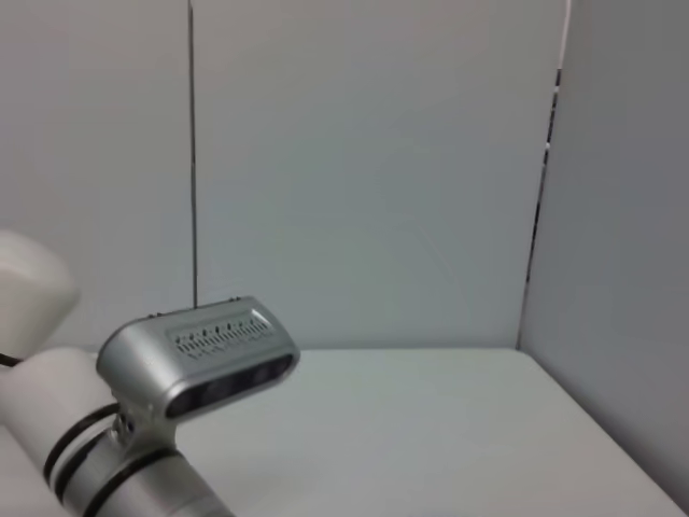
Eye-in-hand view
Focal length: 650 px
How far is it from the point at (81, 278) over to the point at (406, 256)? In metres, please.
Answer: Around 0.359 metres, point to point.
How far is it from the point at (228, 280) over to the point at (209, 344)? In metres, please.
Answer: Around 0.453 metres, point to point.
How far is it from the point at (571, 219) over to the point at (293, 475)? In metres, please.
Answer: Around 0.407 metres, point to point.
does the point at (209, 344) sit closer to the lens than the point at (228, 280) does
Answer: Yes.
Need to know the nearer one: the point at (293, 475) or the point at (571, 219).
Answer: The point at (293, 475) is closest.
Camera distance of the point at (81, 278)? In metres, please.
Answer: Approximately 0.706 metres.
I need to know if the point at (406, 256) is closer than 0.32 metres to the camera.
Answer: No.
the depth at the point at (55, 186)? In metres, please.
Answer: Maybe 0.671 metres.
